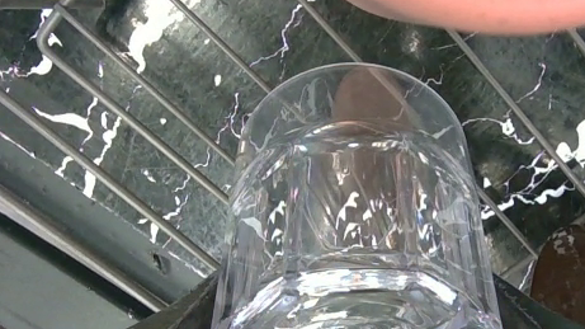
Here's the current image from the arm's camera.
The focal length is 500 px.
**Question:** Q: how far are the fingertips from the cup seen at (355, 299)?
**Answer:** 5.3cm away.

